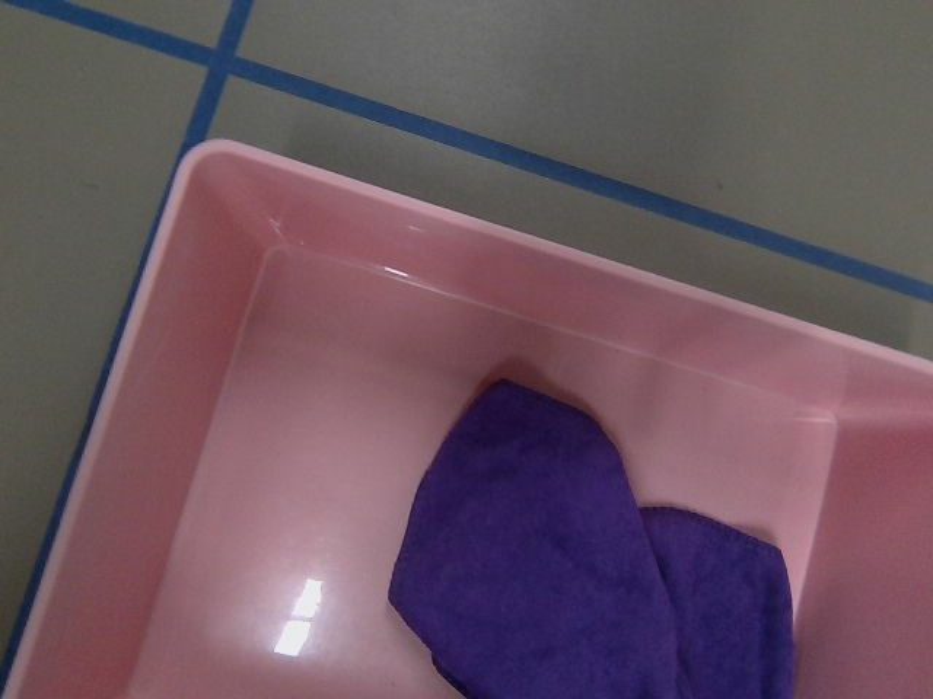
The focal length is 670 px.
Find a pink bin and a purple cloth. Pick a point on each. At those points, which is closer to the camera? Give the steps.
Pink bin: at (219, 204), depth ~ 25.4 cm
Purple cloth: at (553, 554), depth ~ 31.7 cm
Comparison: 25.4 < 31.7
Closer to the camera: pink bin
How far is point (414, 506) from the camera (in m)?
0.320
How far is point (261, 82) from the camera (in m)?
0.335
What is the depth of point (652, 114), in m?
0.353
